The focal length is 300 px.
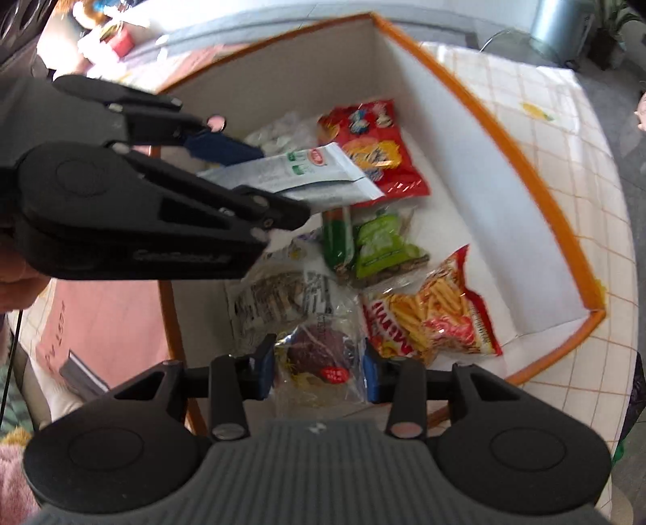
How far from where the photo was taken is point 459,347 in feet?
0.57

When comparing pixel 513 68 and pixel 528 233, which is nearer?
pixel 528 233

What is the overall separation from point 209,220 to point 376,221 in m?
0.13

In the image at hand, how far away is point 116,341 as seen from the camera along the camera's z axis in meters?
0.27

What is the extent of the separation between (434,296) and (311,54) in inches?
9.12

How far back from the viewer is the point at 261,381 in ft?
0.31

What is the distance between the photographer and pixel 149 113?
0.394 feet

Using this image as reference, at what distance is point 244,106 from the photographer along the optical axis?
253 millimetres

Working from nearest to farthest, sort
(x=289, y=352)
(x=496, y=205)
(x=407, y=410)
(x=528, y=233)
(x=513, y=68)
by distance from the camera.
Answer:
(x=407, y=410)
(x=289, y=352)
(x=528, y=233)
(x=496, y=205)
(x=513, y=68)

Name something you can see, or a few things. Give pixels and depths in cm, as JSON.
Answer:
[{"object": "dark pastry", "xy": [319, 355], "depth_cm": 12.9}, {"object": "seed packet", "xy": [278, 299], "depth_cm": 19.0}]

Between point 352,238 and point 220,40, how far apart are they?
1540 millimetres

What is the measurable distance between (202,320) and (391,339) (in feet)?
0.40

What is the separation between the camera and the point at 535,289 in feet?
0.53

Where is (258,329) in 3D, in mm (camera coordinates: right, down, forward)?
(-39, 37, 188)

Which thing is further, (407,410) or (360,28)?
(360,28)

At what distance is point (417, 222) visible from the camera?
0.25 meters

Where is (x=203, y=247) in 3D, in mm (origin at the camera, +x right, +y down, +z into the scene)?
(-40, -8, 99)

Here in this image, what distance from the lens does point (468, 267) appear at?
23.0cm
